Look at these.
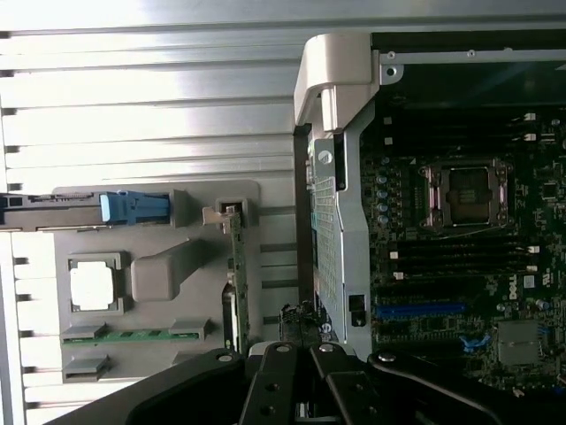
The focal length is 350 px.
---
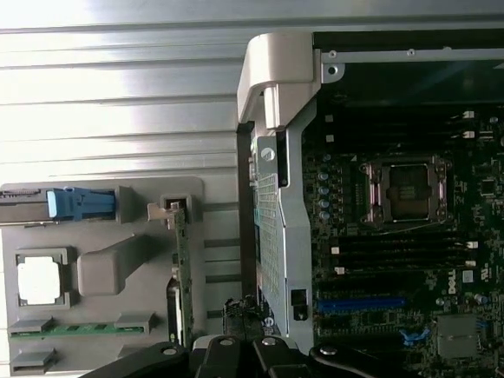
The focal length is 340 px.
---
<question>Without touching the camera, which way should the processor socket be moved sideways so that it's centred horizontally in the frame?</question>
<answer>left</answer>
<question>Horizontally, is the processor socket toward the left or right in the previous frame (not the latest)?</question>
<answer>right</answer>
